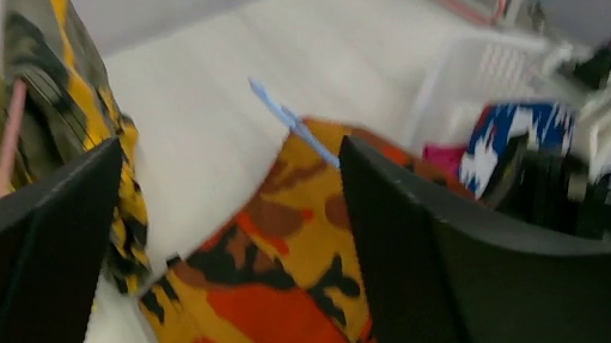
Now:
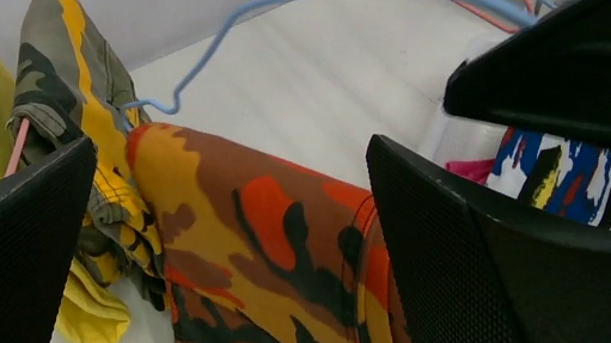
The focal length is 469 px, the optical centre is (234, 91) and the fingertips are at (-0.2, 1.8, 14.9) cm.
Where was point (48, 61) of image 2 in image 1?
[38, 31]
